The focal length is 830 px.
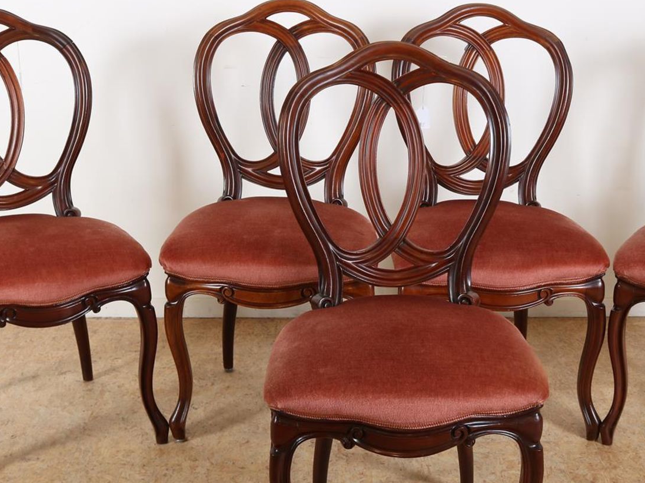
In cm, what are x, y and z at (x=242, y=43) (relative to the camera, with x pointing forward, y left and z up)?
(297, 27, 69)

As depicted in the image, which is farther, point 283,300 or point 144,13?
point 144,13

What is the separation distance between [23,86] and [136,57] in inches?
16.3

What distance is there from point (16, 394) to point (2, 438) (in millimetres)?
257

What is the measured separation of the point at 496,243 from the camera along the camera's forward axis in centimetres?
221

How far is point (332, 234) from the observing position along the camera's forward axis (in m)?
2.24

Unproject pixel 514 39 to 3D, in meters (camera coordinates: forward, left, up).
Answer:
(2.94, -0.68, 0.72)

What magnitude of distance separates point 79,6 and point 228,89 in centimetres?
57

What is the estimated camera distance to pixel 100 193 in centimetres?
318

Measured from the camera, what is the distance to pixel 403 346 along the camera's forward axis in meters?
1.66

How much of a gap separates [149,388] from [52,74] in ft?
4.31

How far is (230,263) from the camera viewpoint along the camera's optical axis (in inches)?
86.5

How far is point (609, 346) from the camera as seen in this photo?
2333mm

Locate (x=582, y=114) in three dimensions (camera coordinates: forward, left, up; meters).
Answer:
(3.02, -0.96, 0.47)

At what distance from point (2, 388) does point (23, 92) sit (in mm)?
1072

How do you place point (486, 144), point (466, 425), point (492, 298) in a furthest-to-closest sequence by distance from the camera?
point (486, 144), point (492, 298), point (466, 425)

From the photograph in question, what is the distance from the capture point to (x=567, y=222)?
7.87 ft

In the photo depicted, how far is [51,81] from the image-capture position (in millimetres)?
3061

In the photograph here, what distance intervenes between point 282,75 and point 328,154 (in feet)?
1.14

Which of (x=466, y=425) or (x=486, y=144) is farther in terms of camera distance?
(x=486, y=144)

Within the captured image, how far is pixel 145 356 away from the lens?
2.36m

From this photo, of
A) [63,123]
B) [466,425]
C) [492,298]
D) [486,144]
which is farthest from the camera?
[63,123]

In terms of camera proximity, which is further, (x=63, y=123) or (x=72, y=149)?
(x=63, y=123)
